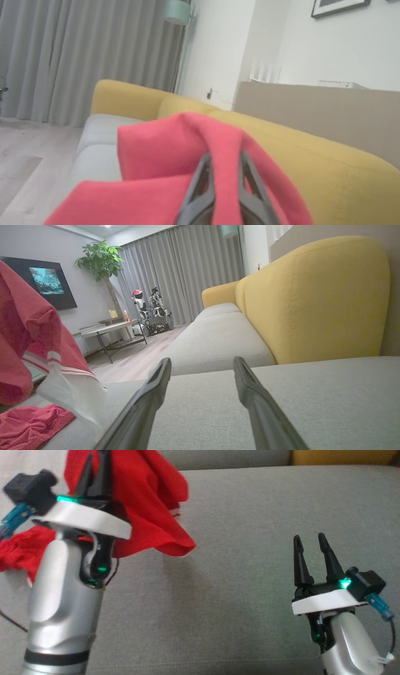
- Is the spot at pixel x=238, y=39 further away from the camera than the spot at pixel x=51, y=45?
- No.
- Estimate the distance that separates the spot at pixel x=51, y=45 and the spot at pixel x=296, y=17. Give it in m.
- That's roughly 2.76 meters.
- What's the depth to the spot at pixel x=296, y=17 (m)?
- Roughly 1.91 meters from the viewpoint.
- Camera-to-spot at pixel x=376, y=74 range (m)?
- The spot at pixel x=376, y=74 sits about 1.21 meters away.
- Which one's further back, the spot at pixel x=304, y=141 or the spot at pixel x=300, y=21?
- The spot at pixel x=300, y=21 is the farther one.
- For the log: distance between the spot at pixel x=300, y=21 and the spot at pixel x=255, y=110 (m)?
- Estimated: 0.70 meters.
